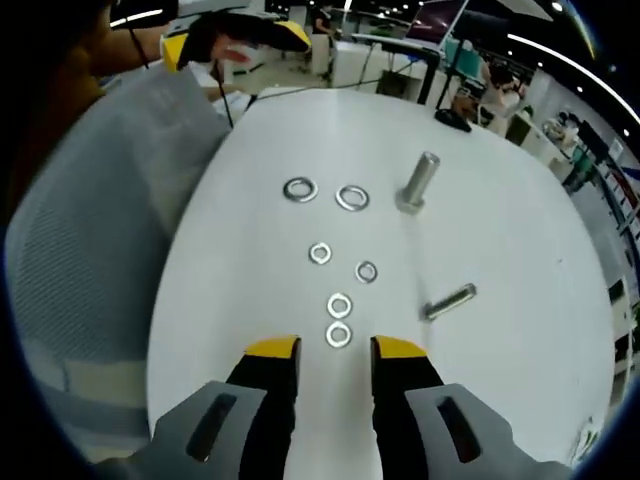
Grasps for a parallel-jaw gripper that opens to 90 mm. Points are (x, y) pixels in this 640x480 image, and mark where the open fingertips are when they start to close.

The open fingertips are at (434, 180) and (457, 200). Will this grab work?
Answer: No

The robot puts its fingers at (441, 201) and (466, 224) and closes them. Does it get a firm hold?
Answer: No

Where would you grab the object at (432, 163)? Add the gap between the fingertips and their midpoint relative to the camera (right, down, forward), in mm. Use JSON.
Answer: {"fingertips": [[390, 167], [447, 196]], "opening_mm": 64, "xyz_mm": [90, -62, 188]}

